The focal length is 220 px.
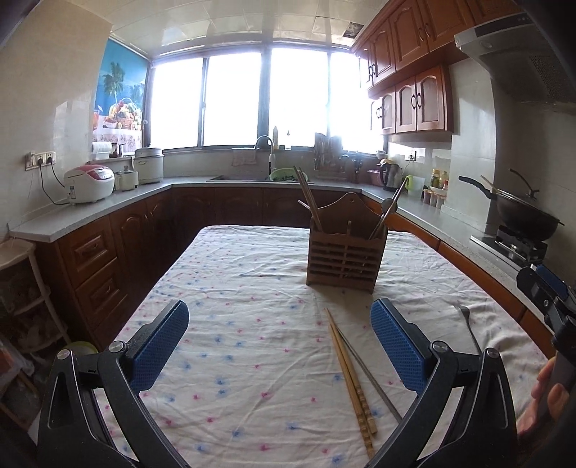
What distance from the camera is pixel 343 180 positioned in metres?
1.902

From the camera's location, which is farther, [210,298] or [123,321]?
[123,321]

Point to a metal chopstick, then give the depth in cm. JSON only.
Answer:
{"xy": [367, 374], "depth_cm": 23.2}

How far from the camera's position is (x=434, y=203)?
1.112 meters

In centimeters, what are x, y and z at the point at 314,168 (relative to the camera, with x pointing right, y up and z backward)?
(34.7, 64.0, -200.9)

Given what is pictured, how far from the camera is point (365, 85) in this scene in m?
1.596

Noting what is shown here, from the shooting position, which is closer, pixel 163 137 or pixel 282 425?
pixel 282 425

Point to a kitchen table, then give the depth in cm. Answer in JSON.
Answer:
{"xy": [223, 403], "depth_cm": 19.4}

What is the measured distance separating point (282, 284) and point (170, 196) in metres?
1.431

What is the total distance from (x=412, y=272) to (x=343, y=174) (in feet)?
5.080

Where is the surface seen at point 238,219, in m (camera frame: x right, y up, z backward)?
(-0.289, 0.125, -1.629)

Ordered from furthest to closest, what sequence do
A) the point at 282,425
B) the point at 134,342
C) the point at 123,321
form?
the point at 123,321 > the point at 282,425 > the point at 134,342

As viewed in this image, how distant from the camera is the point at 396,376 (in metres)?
0.221

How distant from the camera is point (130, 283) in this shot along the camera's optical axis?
1.070 metres

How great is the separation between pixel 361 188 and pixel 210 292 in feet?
4.837

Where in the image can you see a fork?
(468, 324)

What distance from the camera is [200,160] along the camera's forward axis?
203.6cm

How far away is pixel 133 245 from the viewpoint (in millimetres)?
1105

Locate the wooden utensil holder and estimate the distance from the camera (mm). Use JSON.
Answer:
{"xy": [346, 257], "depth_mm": 408}

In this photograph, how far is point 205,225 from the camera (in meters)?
1.648

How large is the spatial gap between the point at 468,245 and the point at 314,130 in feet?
6.284
